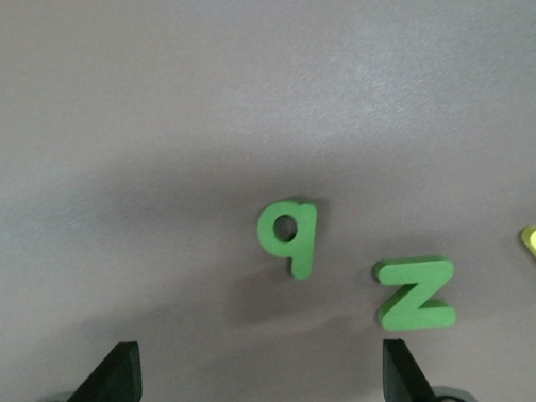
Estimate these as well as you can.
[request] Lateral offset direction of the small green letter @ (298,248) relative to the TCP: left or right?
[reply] right
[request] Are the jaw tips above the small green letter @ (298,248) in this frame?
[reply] no
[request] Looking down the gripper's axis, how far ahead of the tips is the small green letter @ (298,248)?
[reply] 17mm
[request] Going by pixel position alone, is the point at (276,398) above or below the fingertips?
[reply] below
